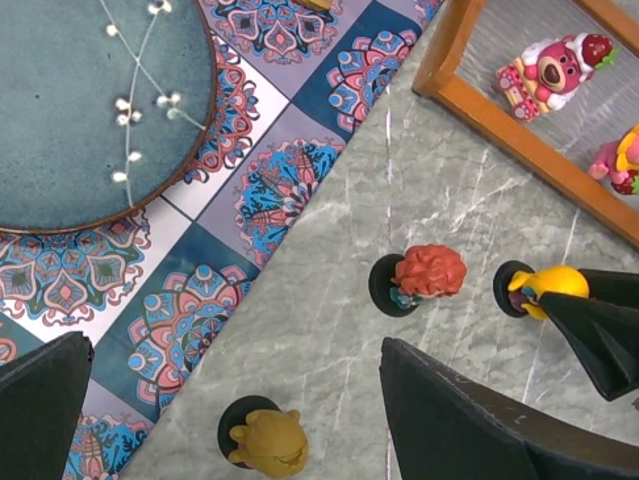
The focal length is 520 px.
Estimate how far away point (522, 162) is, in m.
0.43
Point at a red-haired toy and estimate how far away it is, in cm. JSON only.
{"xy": [427, 272], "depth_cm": 33.3}
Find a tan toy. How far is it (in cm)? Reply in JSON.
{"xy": [260, 437], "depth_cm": 29.2}
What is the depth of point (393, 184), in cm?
39.1
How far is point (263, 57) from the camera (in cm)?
36.5
